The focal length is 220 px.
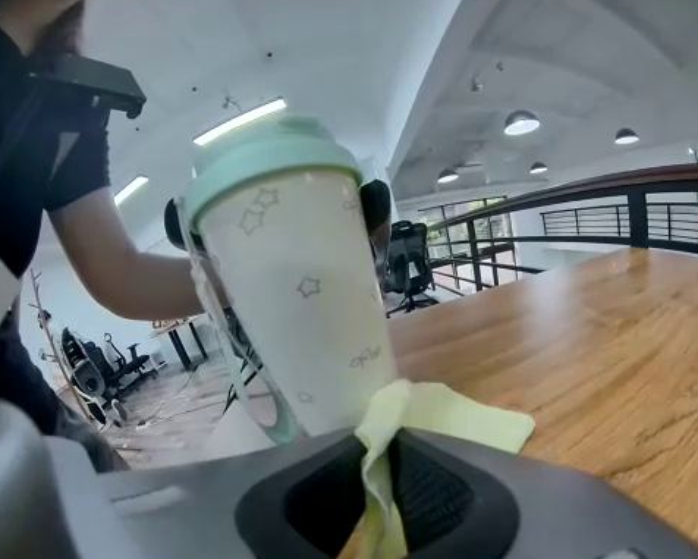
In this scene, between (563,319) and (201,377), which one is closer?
(563,319)

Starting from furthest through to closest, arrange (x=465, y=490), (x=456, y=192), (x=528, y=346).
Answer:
(x=456, y=192) > (x=528, y=346) > (x=465, y=490)

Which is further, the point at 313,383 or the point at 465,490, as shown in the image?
the point at 313,383

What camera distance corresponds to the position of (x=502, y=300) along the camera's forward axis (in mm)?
313

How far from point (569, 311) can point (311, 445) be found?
32.7 centimetres

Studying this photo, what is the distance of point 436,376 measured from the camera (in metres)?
0.192

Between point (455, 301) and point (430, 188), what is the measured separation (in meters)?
5.383

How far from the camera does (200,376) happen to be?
268.3 centimetres

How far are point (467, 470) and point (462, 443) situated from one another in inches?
0.79

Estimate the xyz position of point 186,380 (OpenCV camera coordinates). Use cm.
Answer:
(-236.0, 132.0, 265.3)

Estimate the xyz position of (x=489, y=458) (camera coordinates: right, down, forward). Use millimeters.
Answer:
(47, 61, 51)

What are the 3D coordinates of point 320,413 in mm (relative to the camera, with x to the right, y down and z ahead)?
(-16, 64, 96)

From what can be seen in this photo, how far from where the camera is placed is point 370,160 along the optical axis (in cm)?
335.9

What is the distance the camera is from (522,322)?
0.226 meters

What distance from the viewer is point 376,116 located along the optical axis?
3055 mm

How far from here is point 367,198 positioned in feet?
0.390

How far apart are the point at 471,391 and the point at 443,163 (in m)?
5.678

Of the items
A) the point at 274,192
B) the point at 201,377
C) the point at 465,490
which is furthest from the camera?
the point at 201,377

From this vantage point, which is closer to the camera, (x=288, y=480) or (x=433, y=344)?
(x=288, y=480)

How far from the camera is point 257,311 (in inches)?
3.47

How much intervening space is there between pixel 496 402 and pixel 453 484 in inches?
4.64

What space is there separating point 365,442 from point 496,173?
20.069 ft

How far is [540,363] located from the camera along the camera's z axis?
14.6 centimetres
